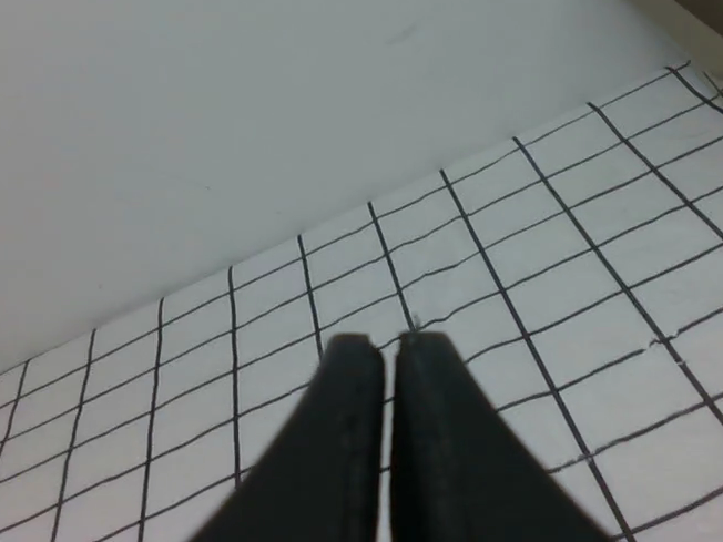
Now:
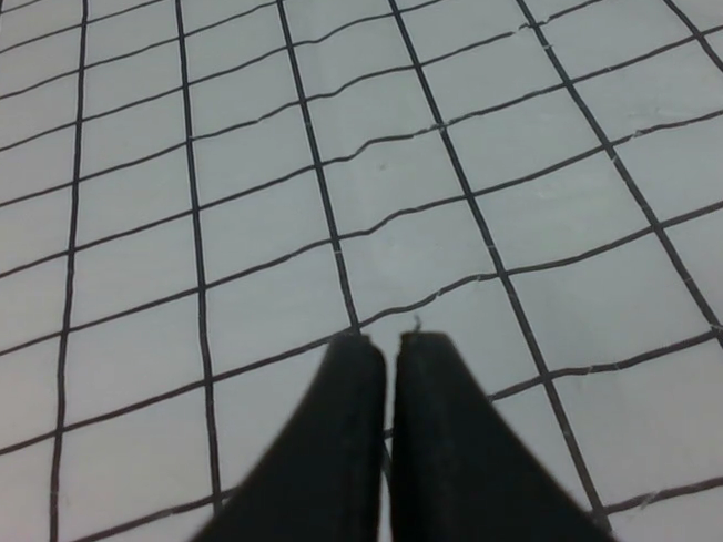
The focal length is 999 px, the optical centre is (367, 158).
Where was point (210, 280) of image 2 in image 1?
out of view
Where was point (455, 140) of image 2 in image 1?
[604, 471]
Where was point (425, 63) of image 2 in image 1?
[561, 388]
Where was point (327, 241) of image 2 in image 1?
out of view
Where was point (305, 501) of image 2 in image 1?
on the gripper
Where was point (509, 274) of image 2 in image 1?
out of view
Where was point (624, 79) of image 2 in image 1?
out of view
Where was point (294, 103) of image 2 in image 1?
hidden
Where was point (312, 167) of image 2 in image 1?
hidden
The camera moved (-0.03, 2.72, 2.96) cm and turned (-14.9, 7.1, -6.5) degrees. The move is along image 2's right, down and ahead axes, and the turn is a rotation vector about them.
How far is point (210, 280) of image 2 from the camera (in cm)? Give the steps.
Same point in image 1: out of view, so can't triangulate
Depth ≈ 32.7 cm
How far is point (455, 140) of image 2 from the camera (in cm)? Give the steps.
Same point in image 1: (604, 471)
Lens distortion: small
Without the rotation = (604, 471) rotated by (14.9, -7.1, 6.5) degrees = (448, 215)
Disparity in y = 215 - 140 = 75 px
Pixels from centre = 215 - 158 = 57 px
Depth = (focal length * move down - pixels from centre * move ahead) / disparity = (999 * 2.72 - 57 * 2.96) / 75 = (2717.28 - 168.72) / 75 = 2548.56 / 75 = 34.0 cm
